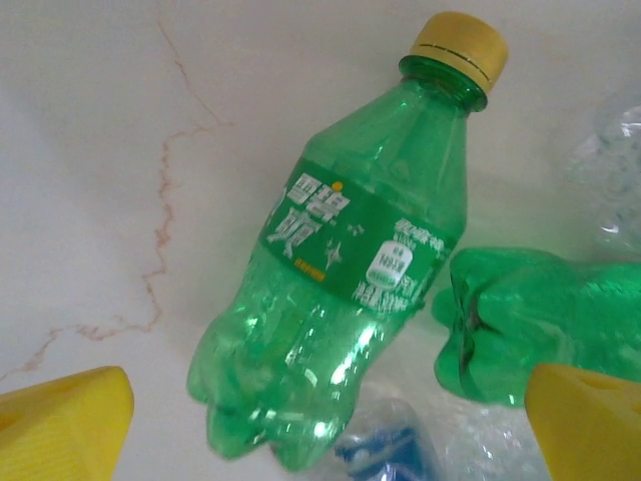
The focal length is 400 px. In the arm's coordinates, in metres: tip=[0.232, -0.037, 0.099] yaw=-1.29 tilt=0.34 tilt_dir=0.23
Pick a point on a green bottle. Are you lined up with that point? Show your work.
Green bottle: at (366, 222)
Where the gripper would land: (325, 345)
Gap right in the picture ≈ 0.012 m
Gap up in the picture ≈ 0.037 m
Picture right, in the arm's axes = (cos(yaw), sin(yaw)) = (cos(-1.29), sin(-1.29)) = (0.277, -0.961)
Picture up, in the arm's axes = (-sin(yaw), cos(yaw)) = (0.961, 0.277)
Move = gap right × picture right + gap up × picture up = 0.012 × (0.277, -0.961) + 0.037 × (0.961, 0.277) = (0.039, -0.001) m
New position = tip + move = (0.232, -0.037) + (0.039, -0.001) = (0.271, -0.038) m
Distance to move = √(0.039² + (-0.001)²) = 0.039 m
Lined up (within 0.02 m)? 0.039 ≥ 0.02, so no
